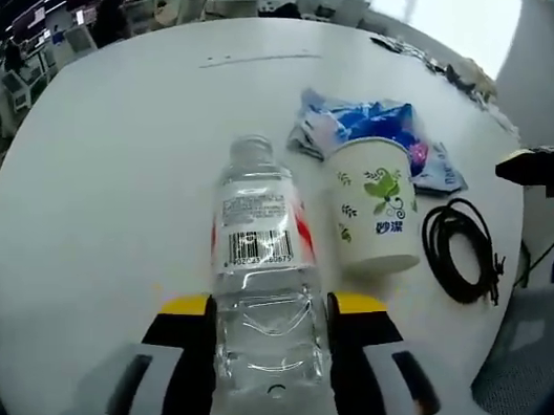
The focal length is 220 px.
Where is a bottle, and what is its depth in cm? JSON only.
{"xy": [272, 353], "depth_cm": 8.0}
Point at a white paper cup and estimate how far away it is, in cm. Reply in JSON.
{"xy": [373, 196], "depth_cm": 12.2}
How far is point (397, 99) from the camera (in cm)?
34.5
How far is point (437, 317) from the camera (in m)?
0.126
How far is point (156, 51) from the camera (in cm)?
41.0
